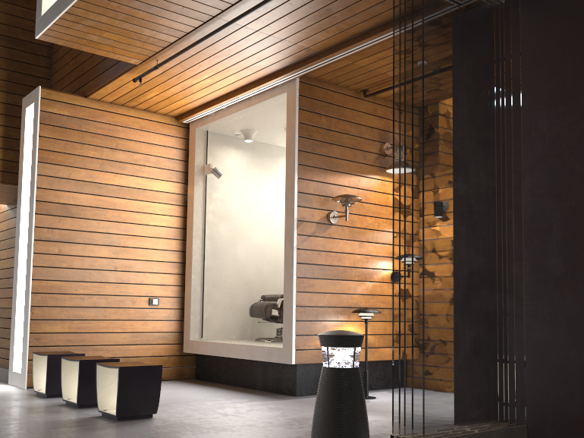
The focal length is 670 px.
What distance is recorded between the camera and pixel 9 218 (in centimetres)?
916

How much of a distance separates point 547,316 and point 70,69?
19.2 feet

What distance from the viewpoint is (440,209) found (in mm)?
3805

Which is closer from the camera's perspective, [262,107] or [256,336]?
[262,107]

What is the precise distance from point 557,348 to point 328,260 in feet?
8.68

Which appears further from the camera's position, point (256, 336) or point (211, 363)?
point (256, 336)

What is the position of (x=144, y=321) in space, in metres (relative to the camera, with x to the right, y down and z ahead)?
(-1.65, 1.14, 7.44)

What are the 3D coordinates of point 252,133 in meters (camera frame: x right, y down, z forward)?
(-0.47, -1.00, 7.93)

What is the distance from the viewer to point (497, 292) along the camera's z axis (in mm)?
4073

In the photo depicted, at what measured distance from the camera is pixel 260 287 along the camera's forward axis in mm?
8253

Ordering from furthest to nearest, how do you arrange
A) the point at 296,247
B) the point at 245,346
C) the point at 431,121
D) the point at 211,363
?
the point at 211,363 → the point at 245,346 → the point at 296,247 → the point at 431,121

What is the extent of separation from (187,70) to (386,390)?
379 centimetres

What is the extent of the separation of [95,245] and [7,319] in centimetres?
261

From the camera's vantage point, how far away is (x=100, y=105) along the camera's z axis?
7386 millimetres

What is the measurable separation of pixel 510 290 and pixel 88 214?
15.3 feet

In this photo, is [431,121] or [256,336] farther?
[256,336]

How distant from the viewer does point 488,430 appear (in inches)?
153

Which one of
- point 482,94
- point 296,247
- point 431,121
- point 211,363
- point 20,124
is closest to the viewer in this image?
point 431,121

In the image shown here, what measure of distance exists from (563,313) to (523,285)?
32 centimetres

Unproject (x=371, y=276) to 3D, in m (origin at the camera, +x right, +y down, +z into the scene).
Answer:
(0.81, 0.59, 6.84)

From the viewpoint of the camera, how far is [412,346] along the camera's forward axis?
12.1 ft

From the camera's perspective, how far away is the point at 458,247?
3.88m

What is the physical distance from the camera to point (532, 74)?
4634mm
